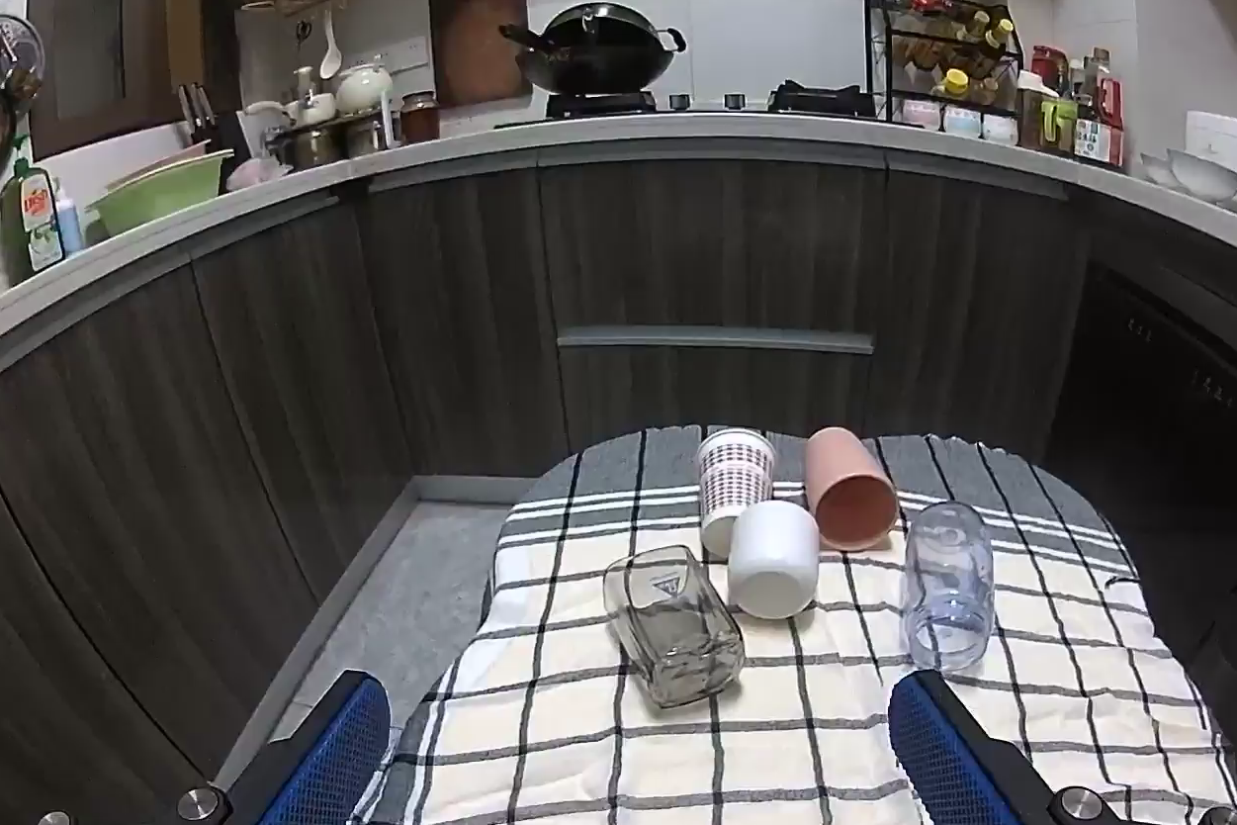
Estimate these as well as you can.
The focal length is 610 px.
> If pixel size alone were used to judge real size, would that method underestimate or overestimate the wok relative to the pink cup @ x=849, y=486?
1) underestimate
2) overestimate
1) underestimate
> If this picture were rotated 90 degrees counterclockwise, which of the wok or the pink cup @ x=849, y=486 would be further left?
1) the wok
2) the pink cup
1) the wok
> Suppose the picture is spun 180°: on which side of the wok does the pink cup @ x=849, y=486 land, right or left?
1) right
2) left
2) left
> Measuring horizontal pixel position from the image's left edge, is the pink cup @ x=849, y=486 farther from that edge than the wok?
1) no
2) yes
2) yes
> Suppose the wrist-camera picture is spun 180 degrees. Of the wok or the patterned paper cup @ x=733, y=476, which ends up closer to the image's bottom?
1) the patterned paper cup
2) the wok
2) the wok
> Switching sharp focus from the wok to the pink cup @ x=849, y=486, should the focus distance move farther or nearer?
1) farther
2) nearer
2) nearer
